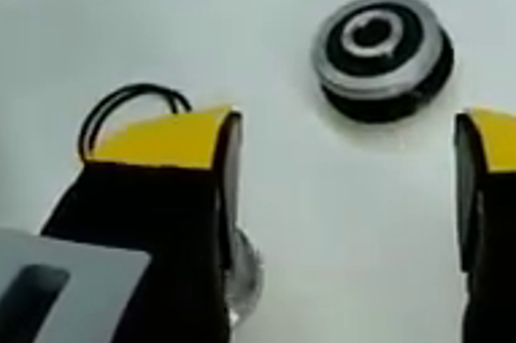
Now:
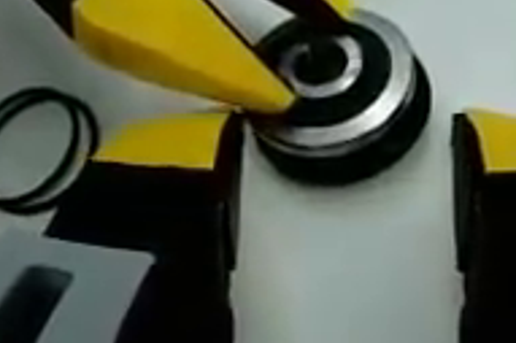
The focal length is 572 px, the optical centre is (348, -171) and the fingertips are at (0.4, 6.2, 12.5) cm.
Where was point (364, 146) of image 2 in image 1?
[401, 93]
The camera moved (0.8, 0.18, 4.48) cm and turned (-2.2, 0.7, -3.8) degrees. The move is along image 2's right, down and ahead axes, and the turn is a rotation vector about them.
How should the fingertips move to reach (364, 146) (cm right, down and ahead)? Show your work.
In image 1: (401, 93)
Lens distortion: too large to triangulate
Depth ≈ 10.9 cm
Right of the camera ≈ 0.3 cm
Down from the camera ≈ 6.8 cm
Offset = (right, down, depth) - fingertips = (0.3, 6.8, 10.9) - (0.4, 6.2, 12.5) = (-0.1, 0.6, -1.6) cm
Between the fingers? yes
